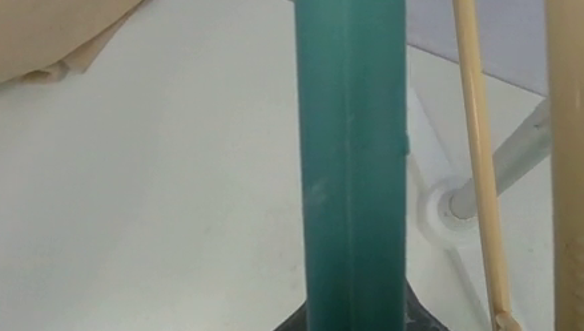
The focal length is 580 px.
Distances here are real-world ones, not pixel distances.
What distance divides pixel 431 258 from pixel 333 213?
44.5 centimetres

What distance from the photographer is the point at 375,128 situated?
6.4 centimetres

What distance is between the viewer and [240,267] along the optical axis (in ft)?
1.60

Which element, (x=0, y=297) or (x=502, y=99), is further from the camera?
(x=502, y=99)

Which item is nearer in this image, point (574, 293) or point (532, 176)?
point (574, 293)

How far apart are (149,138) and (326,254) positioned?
474mm

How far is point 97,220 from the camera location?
50.1 centimetres

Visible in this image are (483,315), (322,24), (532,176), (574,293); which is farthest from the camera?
(532,176)

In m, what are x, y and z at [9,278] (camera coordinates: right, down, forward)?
(-0.222, 0.091, 0.486)

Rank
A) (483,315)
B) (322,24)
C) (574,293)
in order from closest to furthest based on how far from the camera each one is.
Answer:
(322,24) → (574,293) → (483,315)

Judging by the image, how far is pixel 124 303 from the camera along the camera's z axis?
47.9 cm

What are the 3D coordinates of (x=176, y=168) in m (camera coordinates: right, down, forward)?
(-0.097, 0.003, 0.515)

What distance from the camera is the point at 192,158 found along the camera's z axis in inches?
20.38

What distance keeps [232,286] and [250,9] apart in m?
0.26

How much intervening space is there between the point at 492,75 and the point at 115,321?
1.317 feet

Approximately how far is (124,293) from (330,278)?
44.5cm

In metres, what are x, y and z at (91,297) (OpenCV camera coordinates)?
(-0.159, 0.106, 0.481)

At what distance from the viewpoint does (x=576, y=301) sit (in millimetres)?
87

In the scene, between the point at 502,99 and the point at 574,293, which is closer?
the point at 574,293

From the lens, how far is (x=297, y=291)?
48.1 cm

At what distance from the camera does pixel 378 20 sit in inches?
2.46

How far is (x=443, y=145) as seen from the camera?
1.693 feet
